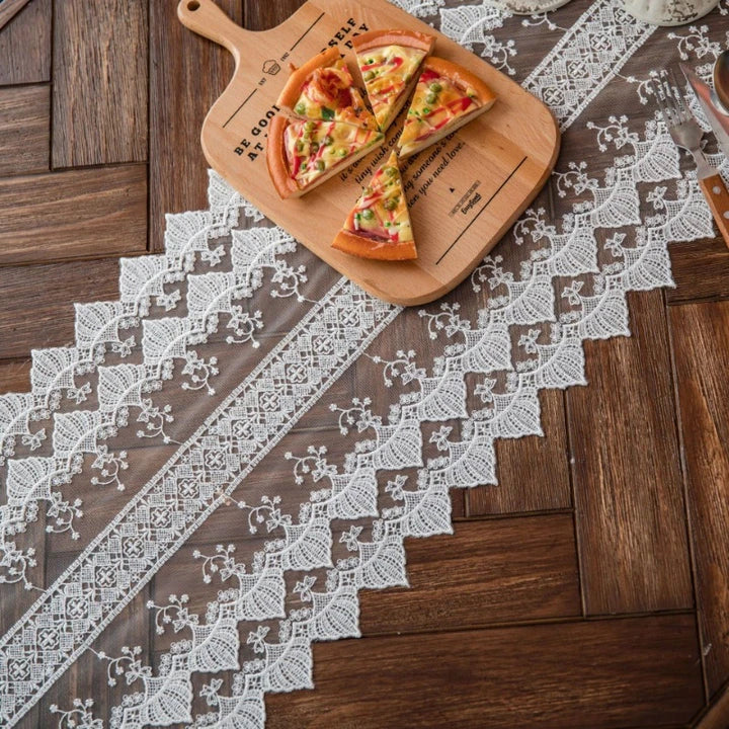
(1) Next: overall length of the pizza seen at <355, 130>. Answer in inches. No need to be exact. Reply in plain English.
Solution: 7 in, roughly.
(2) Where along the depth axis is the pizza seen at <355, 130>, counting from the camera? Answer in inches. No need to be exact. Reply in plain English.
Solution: I'd say 41 in.
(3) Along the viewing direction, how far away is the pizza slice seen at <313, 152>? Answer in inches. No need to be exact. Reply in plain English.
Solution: Approximately 41 in.
